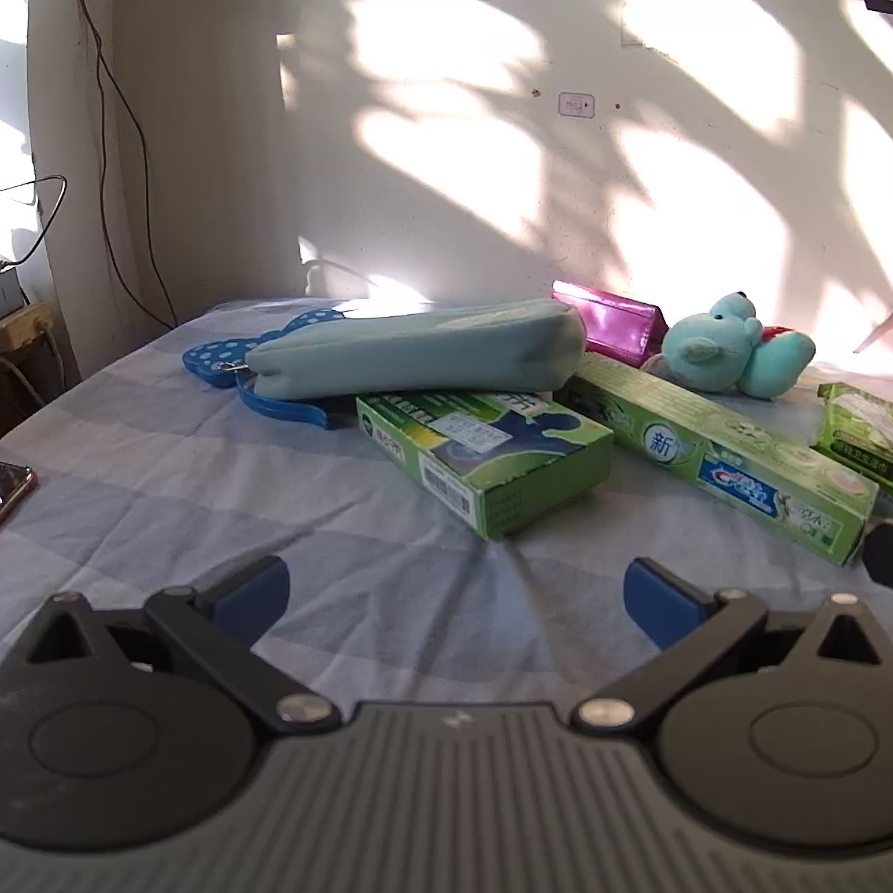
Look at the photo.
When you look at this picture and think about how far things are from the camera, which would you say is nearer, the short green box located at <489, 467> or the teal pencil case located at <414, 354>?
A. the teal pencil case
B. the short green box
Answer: B. the short green box
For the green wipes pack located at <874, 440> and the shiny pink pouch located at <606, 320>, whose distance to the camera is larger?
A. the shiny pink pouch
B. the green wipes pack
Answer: A. the shiny pink pouch
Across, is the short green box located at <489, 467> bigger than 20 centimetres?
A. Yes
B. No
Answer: B. No
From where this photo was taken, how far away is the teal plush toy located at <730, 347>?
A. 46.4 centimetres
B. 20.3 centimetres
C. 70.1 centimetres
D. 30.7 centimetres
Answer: D. 30.7 centimetres
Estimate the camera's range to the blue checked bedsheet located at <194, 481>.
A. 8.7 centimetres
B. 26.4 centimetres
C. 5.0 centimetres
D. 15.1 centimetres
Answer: B. 26.4 centimetres
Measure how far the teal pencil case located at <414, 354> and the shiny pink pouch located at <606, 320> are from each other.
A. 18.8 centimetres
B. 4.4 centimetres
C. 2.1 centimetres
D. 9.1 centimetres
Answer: A. 18.8 centimetres
